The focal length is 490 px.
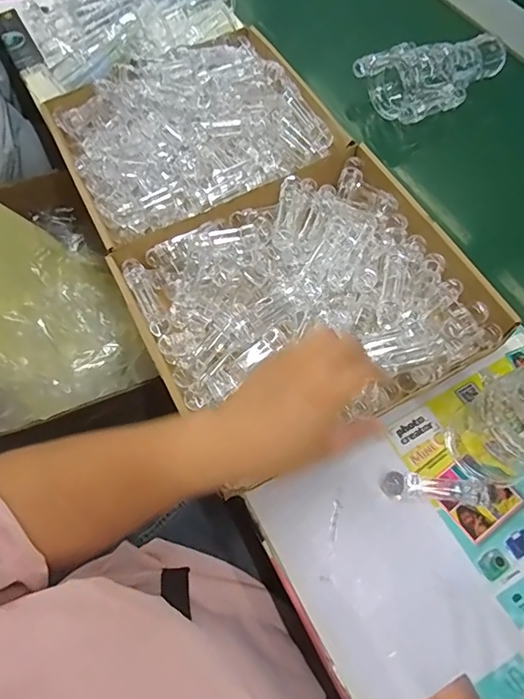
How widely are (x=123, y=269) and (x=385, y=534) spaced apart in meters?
0.361

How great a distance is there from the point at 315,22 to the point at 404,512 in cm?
154.2

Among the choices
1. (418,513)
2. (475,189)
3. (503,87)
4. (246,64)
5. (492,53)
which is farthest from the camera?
(475,189)

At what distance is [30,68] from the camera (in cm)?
71.9

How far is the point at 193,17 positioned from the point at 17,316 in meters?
0.509

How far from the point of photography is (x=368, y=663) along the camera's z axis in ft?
1.286

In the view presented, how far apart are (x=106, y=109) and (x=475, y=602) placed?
0.671 metres

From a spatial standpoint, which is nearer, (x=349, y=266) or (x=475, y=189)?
(x=349, y=266)

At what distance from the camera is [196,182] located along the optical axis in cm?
54.5

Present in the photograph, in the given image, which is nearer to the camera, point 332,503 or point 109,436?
point 109,436

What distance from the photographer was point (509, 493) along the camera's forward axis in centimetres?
44.1

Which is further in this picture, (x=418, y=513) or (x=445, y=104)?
(x=445, y=104)

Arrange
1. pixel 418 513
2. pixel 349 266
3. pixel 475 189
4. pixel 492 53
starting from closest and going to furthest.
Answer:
1. pixel 418 513
2. pixel 349 266
3. pixel 492 53
4. pixel 475 189

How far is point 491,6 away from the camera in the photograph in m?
0.814

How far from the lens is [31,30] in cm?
76.1

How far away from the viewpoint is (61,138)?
622mm

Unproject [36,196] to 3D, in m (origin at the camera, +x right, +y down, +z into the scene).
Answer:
(-0.362, -0.246, 0.769)

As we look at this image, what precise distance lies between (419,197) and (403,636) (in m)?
0.474

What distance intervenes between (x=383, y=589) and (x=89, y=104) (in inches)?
25.21

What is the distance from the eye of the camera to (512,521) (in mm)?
430

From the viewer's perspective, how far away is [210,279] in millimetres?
483

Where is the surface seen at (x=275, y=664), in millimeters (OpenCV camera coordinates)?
(11, 278, 434)

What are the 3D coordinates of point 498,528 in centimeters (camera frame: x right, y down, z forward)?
(20.5, 15.5, 42.8)
